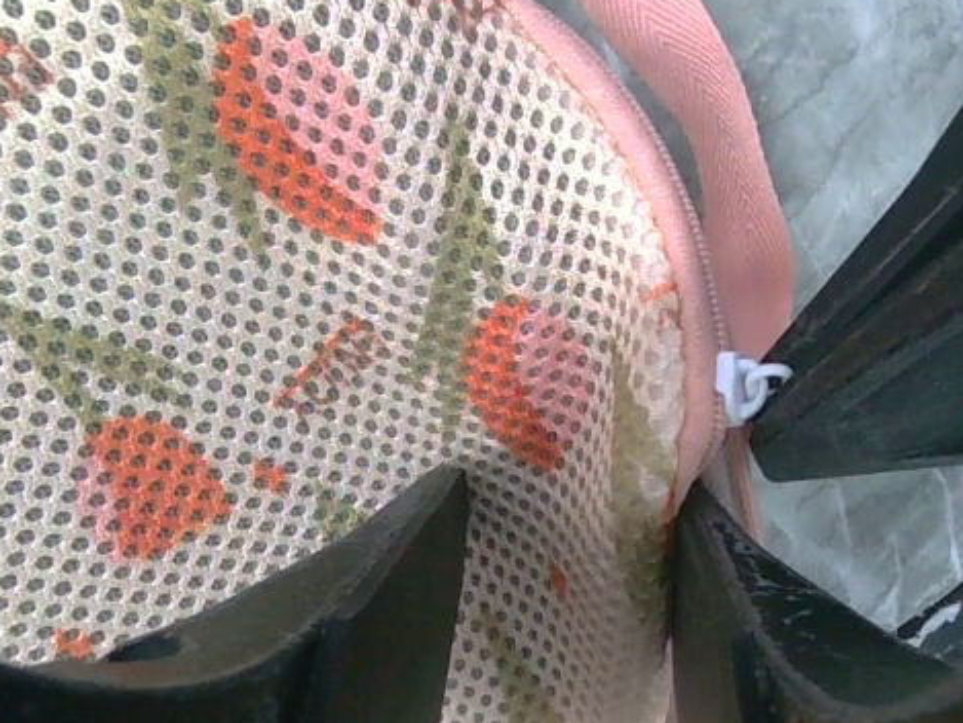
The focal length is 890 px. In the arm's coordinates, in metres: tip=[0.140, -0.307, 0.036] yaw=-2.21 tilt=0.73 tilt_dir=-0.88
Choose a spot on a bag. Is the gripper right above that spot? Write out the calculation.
Bag: pixel (220, 239)
Going straight down, the gripper lands at: (564, 491)
Gap right in the image: about -0.050 m
Gap up in the image: about 0.042 m
Image right, in the arm's axes = (cos(yaw), sin(yaw)) = (cos(-2.21), sin(-2.21)) = (-0.597, -0.803)
Image up, in the arm's axes = (-sin(yaw), cos(yaw)) = (0.803, -0.597)
Move = gap right * image right + gap up * image up = -0.050 * (-0.597, -0.803) + 0.042 * (0.803, -0.597) = (0.064, 0.015) m
New position = tip + move = (0.140, -0.307) + (0.064, 0.015) = (0.204, -0.292) m
Length of the move = sqrt(0.064^2 + 0.015^2) = 0.066 m
Lined up (within 0.02 m)? 0.066 >= 0.02, so no
